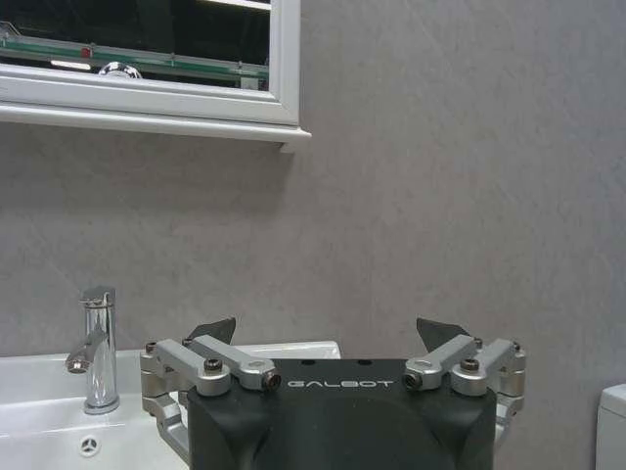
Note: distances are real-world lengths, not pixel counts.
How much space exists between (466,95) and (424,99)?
0.103 meters

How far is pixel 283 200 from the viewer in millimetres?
726

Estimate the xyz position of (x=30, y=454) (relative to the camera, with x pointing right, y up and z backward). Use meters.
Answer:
(-0.381, -0.298, -0.522)

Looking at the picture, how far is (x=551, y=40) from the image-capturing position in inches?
34.22

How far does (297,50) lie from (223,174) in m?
0.246

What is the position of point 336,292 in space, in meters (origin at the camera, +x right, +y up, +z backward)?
(0.055, -0.108, -0.759)

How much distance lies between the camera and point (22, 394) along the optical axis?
23.60 inches

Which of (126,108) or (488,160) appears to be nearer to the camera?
(126,108)

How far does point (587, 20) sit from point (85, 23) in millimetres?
1055

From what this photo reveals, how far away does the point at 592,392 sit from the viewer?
93.2cm

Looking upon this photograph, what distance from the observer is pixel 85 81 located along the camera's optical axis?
21.26 inches

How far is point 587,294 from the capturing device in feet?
3.016

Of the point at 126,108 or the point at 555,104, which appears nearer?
the point at 126,108

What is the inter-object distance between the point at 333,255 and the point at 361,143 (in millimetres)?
228

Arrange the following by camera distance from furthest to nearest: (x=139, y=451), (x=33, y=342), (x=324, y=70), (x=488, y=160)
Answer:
(x=488, y=160) → (x=324, y=70) → (x=33, y=342) → (x=139, y=451)

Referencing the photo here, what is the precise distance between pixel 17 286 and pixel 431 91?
84.7 centimetres

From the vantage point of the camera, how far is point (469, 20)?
814mm

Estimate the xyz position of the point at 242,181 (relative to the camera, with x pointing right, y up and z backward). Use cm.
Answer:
(-12.3, 10.3, -70.6)

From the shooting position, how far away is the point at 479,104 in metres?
0.826

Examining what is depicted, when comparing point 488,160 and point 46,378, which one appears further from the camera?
point 488,160

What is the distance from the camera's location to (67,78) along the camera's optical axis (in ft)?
1.756

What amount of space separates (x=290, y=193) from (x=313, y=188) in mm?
47

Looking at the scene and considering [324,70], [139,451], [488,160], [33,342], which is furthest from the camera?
[488,160]
